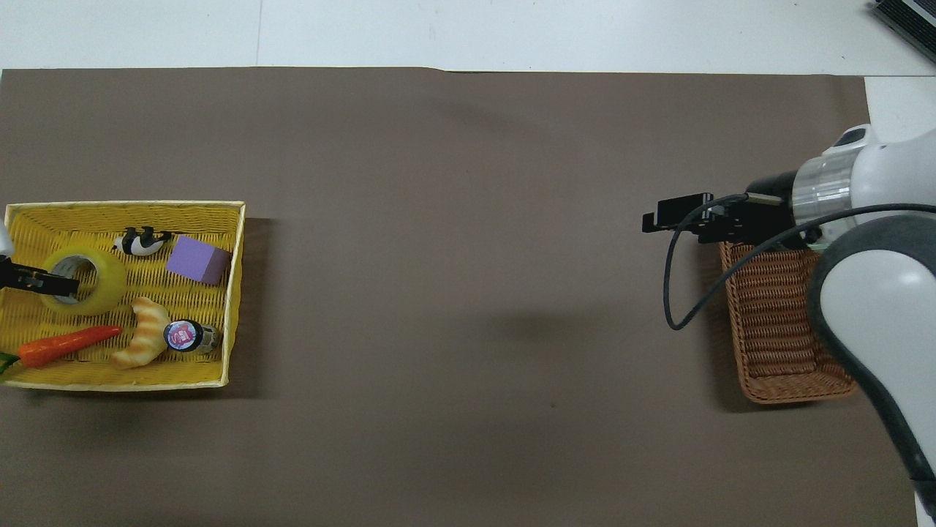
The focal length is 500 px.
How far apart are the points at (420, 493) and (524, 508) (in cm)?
17.4
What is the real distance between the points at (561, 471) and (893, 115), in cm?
88.8
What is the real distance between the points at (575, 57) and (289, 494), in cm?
91.9
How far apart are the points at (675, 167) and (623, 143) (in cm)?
10.3
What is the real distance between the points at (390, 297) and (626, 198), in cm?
45.6
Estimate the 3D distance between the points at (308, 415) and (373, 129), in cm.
51.4
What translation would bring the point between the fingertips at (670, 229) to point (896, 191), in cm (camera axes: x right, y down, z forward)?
7.1, -1.2, -23.8
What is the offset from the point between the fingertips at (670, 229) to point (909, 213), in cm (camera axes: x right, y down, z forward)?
7.6, 0.5, -24.4
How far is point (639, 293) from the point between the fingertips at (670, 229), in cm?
29.2
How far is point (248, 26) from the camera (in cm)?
94.0
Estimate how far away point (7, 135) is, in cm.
90.7
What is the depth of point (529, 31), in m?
0.943
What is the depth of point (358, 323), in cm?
86.2
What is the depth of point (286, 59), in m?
0.928
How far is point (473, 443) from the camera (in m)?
0.842
